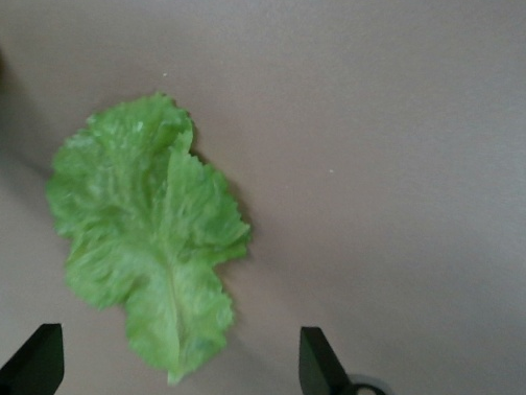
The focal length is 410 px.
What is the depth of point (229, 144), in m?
0.22
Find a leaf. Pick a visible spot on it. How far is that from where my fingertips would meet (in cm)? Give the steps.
Where the fingertips would meet: at (184, 335), depth ≈ 16.4 cm
Leaf: at (146, 228), depth ≈ 22.4 cm
Forward = object depth - fingertip depth = 22.4 - 16.4 = 6.0 cm
Right of the fingertips ≈ -2.5 cm
Down from the fingertips ≈ -3.7 cm
Total distance = sqrt(forward^2 + right^2 + down^2) = sqrt(6.0^2 + (-2.5)^2 + (-3.7)^2) = 7.5 cm
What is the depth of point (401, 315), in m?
0.21
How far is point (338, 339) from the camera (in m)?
0.22
